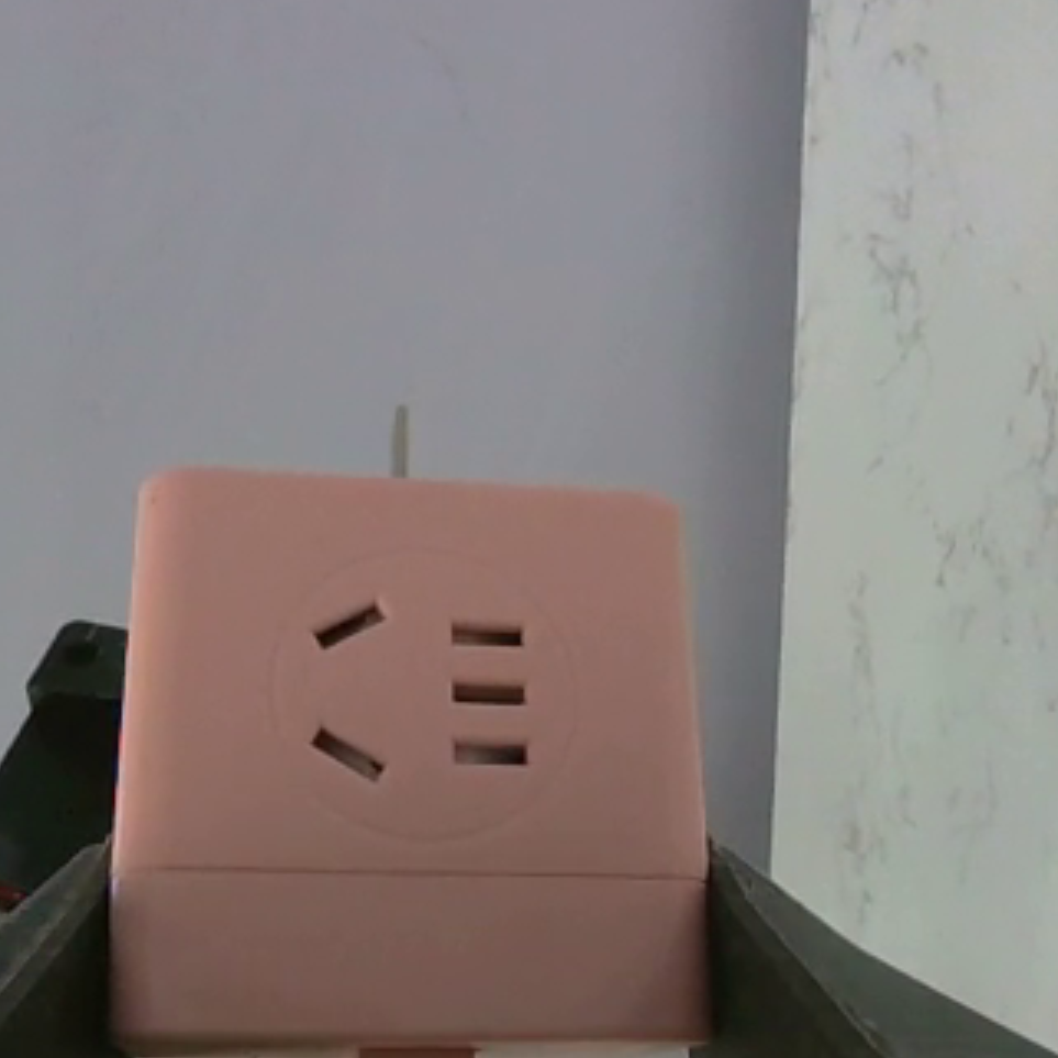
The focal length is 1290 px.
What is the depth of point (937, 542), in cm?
56.7
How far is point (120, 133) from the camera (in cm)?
69.1
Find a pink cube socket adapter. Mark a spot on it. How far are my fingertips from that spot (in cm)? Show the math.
Where the fingertips would meet: pixel (419, 871), depth ≈ 14.9 cm
Pink cube socket adapter: pixel (410, 828), depth ≈ 12.9 cm
Forward = object depth - fingertip depth = 12.9 - 14.9 = -2.0 cm
Right of the fingertips ≈ -0.1 cm
Down from the fingertips ≈ -0.7 cm
Distance = √(forward² + right² + down²) = √((-2.0)² + (-0.1)² + (-0.7)²) = 2.1 cm
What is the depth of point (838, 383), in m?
0.658
